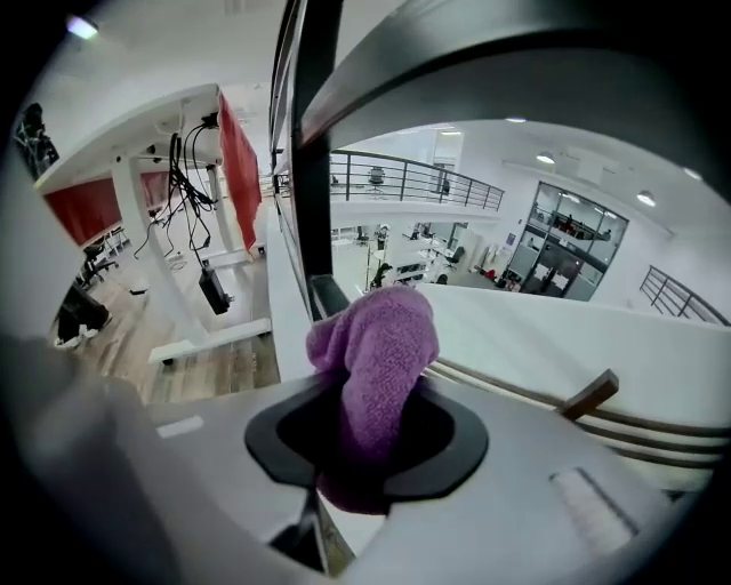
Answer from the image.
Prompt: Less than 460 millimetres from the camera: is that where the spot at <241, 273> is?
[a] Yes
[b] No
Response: [b] No

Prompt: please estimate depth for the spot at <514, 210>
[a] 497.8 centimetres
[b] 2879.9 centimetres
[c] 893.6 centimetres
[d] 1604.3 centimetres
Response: [a] 497.8 centimetres

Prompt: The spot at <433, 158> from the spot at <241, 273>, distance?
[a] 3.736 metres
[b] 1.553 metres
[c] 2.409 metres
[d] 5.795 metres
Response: [d] 5.795 metres

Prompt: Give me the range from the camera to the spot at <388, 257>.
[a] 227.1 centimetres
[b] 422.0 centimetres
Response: [b] 422.0 centimetres

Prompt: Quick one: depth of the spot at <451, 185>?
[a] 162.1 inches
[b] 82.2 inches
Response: [a] 162.1 inches

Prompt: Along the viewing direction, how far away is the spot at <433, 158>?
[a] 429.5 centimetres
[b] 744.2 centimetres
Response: [a] 429.5 centimetres

